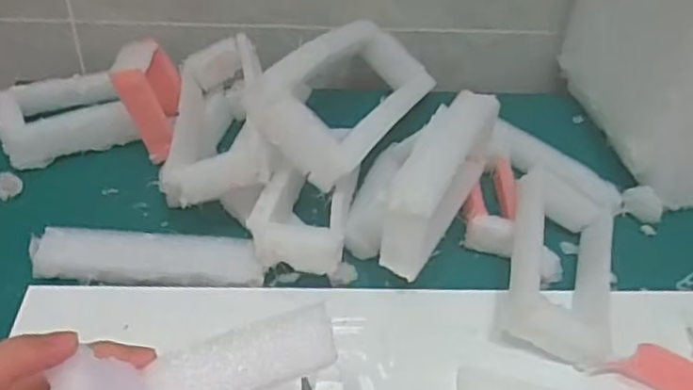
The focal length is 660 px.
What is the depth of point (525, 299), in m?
0.46
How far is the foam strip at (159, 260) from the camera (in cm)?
47.8
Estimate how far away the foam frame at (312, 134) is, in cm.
56.4
